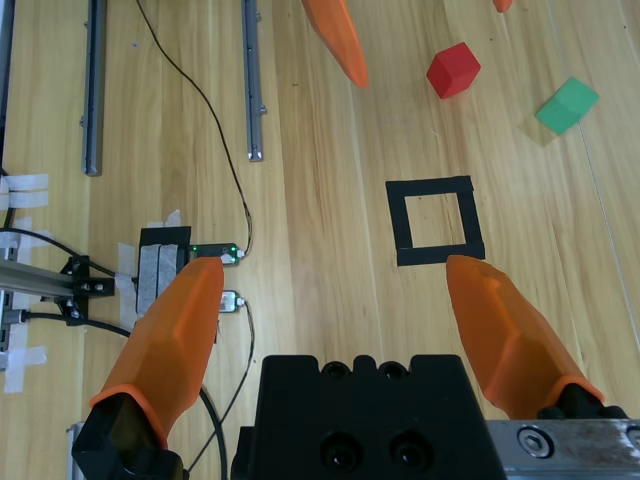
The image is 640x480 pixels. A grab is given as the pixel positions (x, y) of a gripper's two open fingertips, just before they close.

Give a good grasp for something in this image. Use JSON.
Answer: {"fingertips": [[540, 95], [580, 127]]}

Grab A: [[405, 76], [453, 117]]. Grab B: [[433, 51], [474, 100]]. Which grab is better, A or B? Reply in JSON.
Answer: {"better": "B", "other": "slips"}

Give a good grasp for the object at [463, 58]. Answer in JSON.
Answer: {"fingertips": [[427, 51], [470, 104]]}

